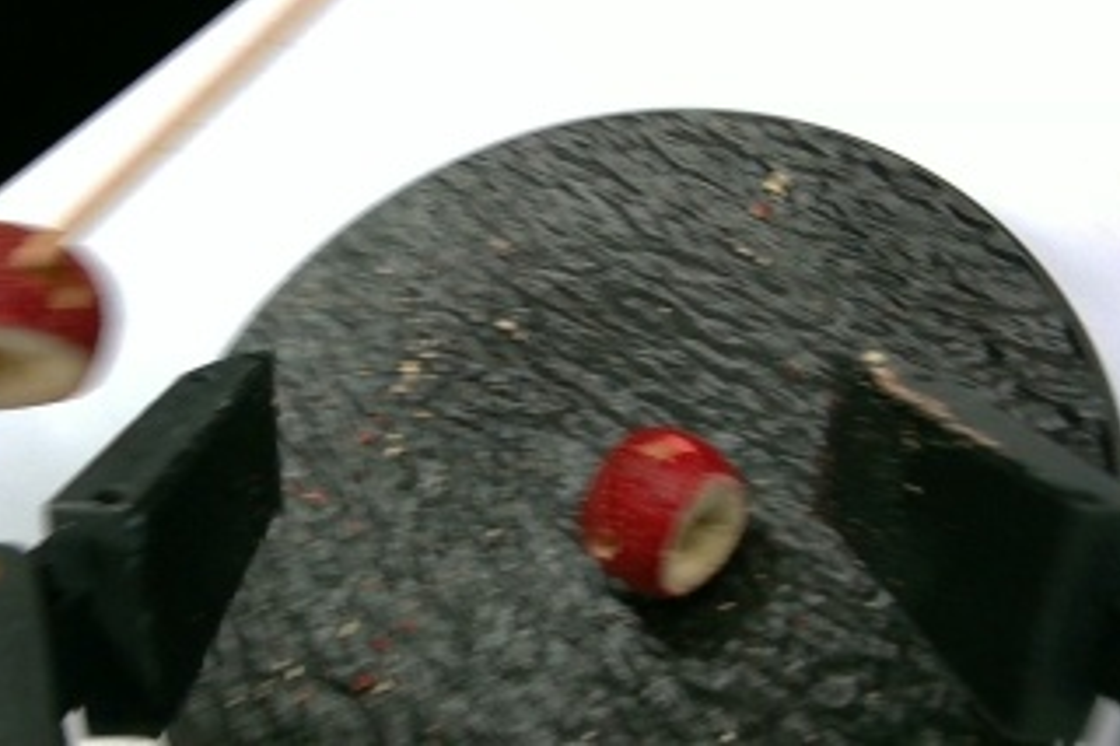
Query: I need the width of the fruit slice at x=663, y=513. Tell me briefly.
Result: The fruit slice at x=663, y=513: about 3.0 centimetres.
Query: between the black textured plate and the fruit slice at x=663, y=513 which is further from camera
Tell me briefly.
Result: I think the black textured plate.
